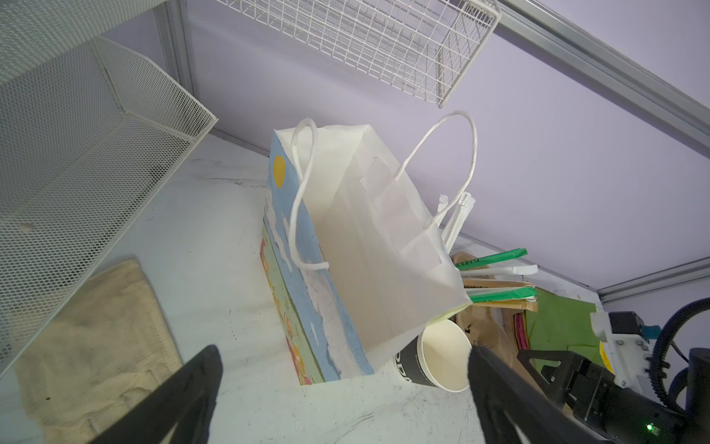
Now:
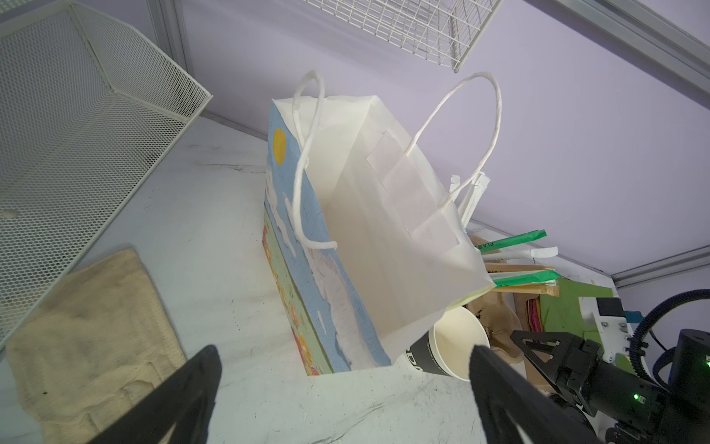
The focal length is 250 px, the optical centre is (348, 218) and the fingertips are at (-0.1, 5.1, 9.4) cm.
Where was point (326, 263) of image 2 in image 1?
[319, 280]
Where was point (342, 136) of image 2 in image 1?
[338, 159]
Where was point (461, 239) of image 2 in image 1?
[443, 258]
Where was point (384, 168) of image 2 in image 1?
[376, 190]
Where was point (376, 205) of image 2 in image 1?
[368, 222]
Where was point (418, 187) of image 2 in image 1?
[406, 209]
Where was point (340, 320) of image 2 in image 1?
[331, 332]
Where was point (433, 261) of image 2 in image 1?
[418, 277]
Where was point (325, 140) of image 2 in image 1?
[322, 163]
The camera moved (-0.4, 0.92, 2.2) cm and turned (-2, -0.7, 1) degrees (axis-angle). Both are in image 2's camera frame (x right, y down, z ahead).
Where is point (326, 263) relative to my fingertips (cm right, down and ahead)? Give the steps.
Match in image 1: (319, 280)
Lens distortion: small
Corrected for the turn = (319, 280) rotated by (2, 0.7, -1) degrees = (323, 271)
Parallax in y = 271 − 263 = 8 px, too small to triangulate
Estimated depth ≈ 17.9 cm
Right of the camera ≈ -1.6 cm
Down from the camera ≈ 3.0 cm
From the fingertips = (right, down, depth) − fingertips = (-1.6, 3.0, 17.9) − (-0.1, 5.1, 9.4) = (-1.5, -2.1, 8.5) cm
Between the fingers? no
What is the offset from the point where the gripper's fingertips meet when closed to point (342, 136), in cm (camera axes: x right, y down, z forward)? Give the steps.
Match in image 1: (338, 159)
Lens distortion: small, but non-square pixels can throw off triangulation
Estimated depth ≈ 29.5 cm
Right of the camera ≈ -0.7 cm
Down from the camera ≈ -9.1 cm
From the fingertips = (right, down, depth) − fingertips = (-0.7, -9.1, 29.5) − (-0.1, 5.1, 9.4) = (-0.6, -14.2, 20.1) cm
Between the fingers? no
